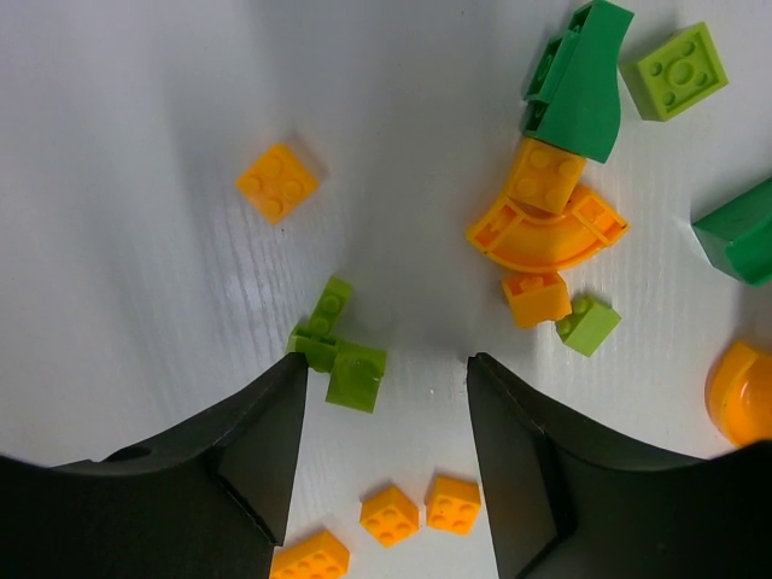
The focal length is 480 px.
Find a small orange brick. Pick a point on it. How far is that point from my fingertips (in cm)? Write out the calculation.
Where the fingertips would meet: at (385, 364), depth ≈ 14.9 cm
Small orange brick: at (454, 499), depth ≈ 16.7 cm
Forward = object depth − fingertip depth = 16.7 − 14.9 = 1.8 cm
Right of the fingertips ≈ 2.4 cm
Down from the fingertips ≈ 5.1 cm
Total distance = √(forward² + right² + down²) = √(1.8² + 2.4² + 5.1²) = 5.9 cm
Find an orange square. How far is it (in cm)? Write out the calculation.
Location: (278, 181)
Opposite edges: (254, 204), (300, 161)
Apparent size = √((300 − 254)² + (204 − 161)²) = 63 px
Physical size ≈ 1.7 cm
Distance = focal length × physical size ÷ apparent size = 480 × 1.7 ÷ 63 = 13.0 cm
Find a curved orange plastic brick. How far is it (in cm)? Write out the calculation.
Location: (532, 241)
Opposite edges: (472, 242), (623, 219)
Apparent size = √((623 − 472)² + (242 − 219)²) = 153 px
Physical size ≈ 4.1 cm
Distance = focal length × physical size ÷ apparent size = 480 × 4.1 ÷ 153 = 12.9 cm
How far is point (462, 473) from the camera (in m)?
0.172
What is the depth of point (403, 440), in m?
0.168
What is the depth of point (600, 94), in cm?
11.2
